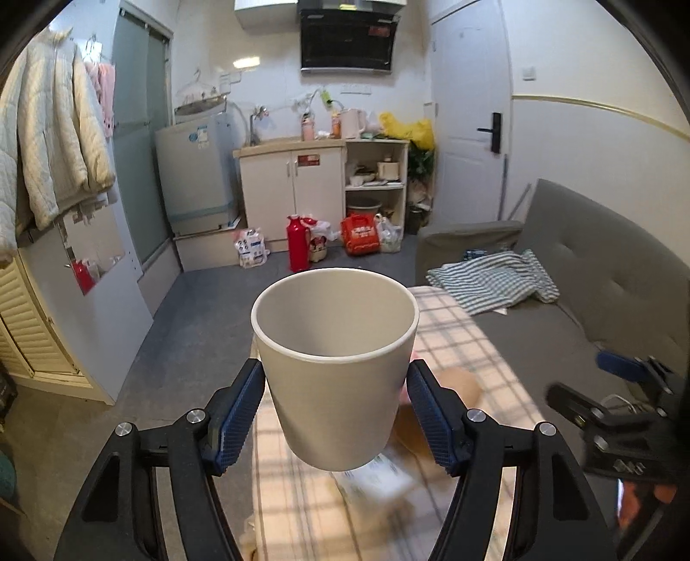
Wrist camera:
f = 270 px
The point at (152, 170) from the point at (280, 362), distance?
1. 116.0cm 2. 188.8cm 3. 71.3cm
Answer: 2
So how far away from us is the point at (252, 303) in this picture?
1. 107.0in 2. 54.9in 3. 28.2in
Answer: 2
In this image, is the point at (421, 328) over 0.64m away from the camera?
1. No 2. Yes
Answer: 1
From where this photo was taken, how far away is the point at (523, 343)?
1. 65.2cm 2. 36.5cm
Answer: 1
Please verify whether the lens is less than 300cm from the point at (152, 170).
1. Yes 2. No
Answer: 1
